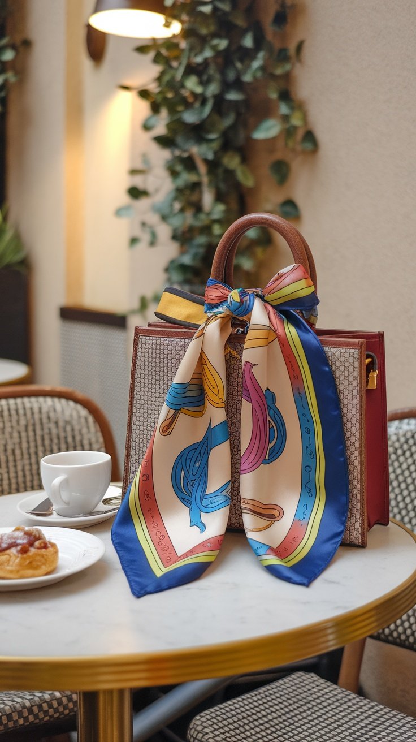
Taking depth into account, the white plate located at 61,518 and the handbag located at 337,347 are 0.43m apart.
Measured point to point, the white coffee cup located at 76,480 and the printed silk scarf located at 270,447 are 0.26m apart.
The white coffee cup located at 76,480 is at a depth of 1.47m.
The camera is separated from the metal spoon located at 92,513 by 1.52m.
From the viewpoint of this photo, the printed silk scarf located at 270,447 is 1.43m away.
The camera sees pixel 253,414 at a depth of 1.43m.
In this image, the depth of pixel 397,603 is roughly 1.29m.
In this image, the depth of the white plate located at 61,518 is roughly 1.50m.
